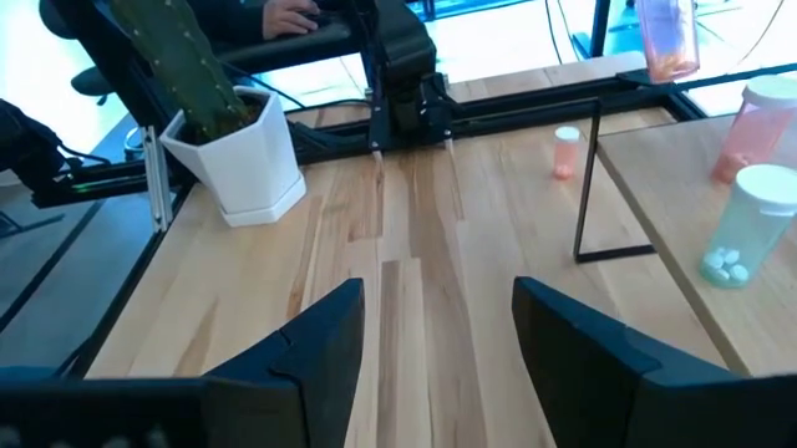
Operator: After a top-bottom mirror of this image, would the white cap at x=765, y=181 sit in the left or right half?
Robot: right
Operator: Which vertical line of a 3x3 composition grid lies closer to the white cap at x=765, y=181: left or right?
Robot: right
